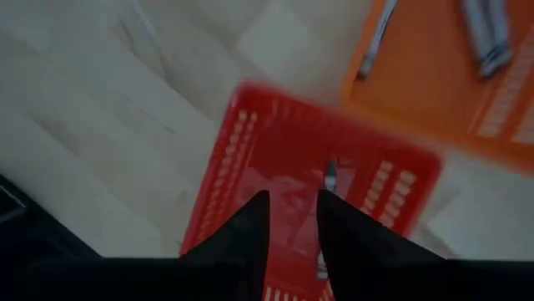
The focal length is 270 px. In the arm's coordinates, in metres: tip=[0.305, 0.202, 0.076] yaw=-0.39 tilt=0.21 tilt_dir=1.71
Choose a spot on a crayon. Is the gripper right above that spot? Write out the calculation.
Crayon: pixel (330, 174)
Going straight down, the gripper lands at: (297, 157)
Offset right in the picture ≈ 0.023 m
Offset up in the picture ≈ -0.011 m
Picture right, in the arm's axes = (cos(yaw), sin(yaw)) = (cos(-0.39), sin(-0.39)) = (0.925, -0.380)
Picture up, in the arm's axes = (-sin(yaw), cos(yaw)) = (0.380, 0.925)
Move = offset right × picture right + offset up × picture up = 0.023 × (0.925, -0.380) + (-0.011) × (0.380, 0.925) = (0.017, -0.019) m
Target = tip + move = (0.305, 0.202) + (0.017, -0.019) = (0.322, 0.183) m
Distance to move = √(0.017² + (-0.019)²) = 0.025 m
Lined up (within 0.02 m)? 0.025 ≥ 0.02, so no
